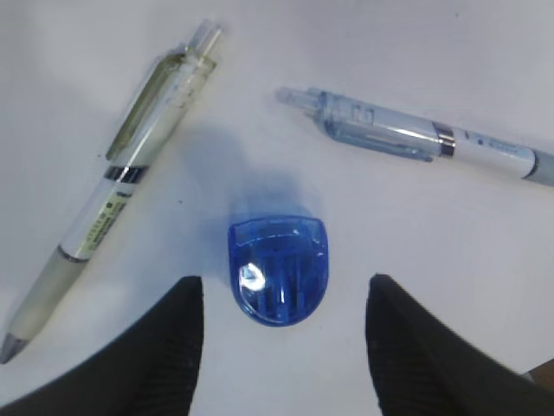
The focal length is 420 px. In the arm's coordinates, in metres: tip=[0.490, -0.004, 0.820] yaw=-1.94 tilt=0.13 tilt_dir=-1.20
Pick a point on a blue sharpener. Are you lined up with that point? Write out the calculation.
Blue sharpener: at (277, 269)
Spot straight below the gripper: (275, 257)
Error right in the picture ≈ 0.001 m
Error up in the picture ≈ -0.004 m
Picture right, in the arm's axes = (cos(yaw), sin(yaw)) = (cos(-1.94), sin(-1.94)) = (-0.361, -0.933)
Picture up, in the arm's axes = (-sin(yaw), cos(yaw)) = (0.933, -0.361)
Move = error right * picture right + error up * picture up = 0.001 * (-0.361, -0.933) + (-0.004) * (0.933, -0.361) = (-0.004, 0.001) m
New position = tip + move = (0.490, -0.004) + (-0.004, 0.001) = (0.486, -0.003) m
Distance to move = sqrt((-0.004)^2 + 0.001^2) = 0.004 m
Lined up (within 0.02 m)? 0.004 < 0.02, so yes
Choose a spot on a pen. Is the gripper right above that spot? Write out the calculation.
Pen: at (113, 192)
Spot straight below the gripper: (275, 257)
Error right in the picture ≈ -0.055 m
Error up in the picture ≈ 0.024 m
Picture right, in the arm's axes = (cos(yaw), sin(yaw)) = (cos(-1.94), sin(-1.94)) = (-0.361, -0.933)
Picture up, in the arm's axes = (-sin(yaw), cos(yaw)) = (0.933, -0.361)
Move = error right * picture right + error up * picture up = -0.055 * (-0.361, -0.933) + 0.024 * (0.933, -0.361) = (0.042, 0.043) m
New position = tip + move = (0.490, -0.004) + (0.042, 0.043) = (0.532, 0.039) m
Distance to move = sqrt(0.042^2 + 0.043^2) = 0.060 m
Lined up (within 0.02 m)? 0.060 >= 0.02, so no
